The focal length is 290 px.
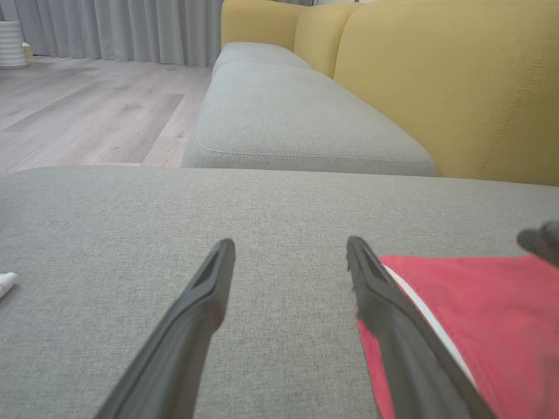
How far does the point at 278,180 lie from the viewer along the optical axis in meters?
0.383

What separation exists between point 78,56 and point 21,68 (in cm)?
81.0

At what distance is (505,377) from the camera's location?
0.444ft

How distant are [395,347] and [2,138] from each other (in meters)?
1.801

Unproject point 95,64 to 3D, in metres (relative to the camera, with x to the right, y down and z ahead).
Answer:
(-1.838, -1.450, 2.898)

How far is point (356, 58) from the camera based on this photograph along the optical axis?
1.209 m

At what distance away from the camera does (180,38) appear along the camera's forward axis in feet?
10.513

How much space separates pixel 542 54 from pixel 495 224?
40.1 cm

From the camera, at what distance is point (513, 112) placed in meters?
0.527

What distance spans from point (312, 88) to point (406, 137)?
39.9 centimetres

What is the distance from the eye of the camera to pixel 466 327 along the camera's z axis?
158 millimetres

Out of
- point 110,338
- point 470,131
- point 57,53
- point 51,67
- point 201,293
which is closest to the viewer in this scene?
point 201,293

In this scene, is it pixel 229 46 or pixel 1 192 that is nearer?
pixel 1 192

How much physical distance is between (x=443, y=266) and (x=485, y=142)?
1.683ft

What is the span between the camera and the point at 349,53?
1288 millimetres

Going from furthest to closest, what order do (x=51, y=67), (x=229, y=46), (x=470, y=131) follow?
1. (x=51, y=67)
2. (x=229, y=46)
3. (x=470, y=131)

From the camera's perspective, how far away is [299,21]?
2.362 m

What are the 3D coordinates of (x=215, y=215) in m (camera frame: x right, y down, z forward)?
(-0.064, 0.006, 0.290)

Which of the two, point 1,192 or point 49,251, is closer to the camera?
point 49,251

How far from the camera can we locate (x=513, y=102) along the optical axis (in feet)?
1.712

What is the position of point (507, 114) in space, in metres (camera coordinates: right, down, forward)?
(0.444, -0.185, 0.535)

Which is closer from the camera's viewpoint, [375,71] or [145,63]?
[375,71]

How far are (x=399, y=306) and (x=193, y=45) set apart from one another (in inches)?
151.03
